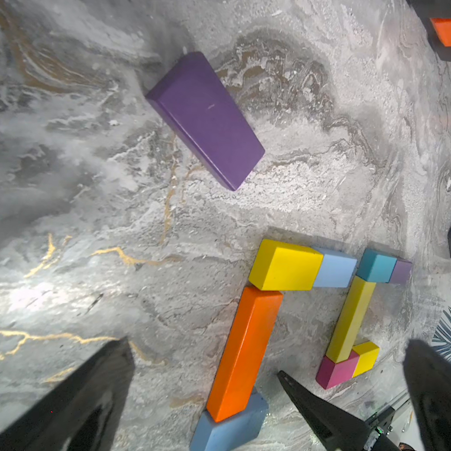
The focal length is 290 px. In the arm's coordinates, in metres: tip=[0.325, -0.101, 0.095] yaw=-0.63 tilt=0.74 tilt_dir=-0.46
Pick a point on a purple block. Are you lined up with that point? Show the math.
Purple block: at (205, 122)
Where the gripper would land if lowered straight down: (162, 252)
Gap right in the picture: about 0.021 m
Gap up in the picture: about 0.064 m
Picture right, in the arm's axes = (cos(yaw), sin(yaw)) = (cos(-0.63), sin(-0.63)) = (0.808, -0.589)
Picture up, in the arm's axes = (-sin(yaw), cos(yaw)) = (0.589, 0.808)
Move = gap right * picture right + gap up * picture up = 0.021 * (0.808, -0.589) + 0.064 * (0.589, 0.808) = (0.055, 0.039) m
Target = tip + move = (0.325, -0.101) + (0.055, 0.039) = (0.380, -0.062) m
Distance to move = sqrt(0.055^2 + 0.039^2) = 0.067 m
Lined up (within 0.02 m)? 0.067 >= 0.02, so no
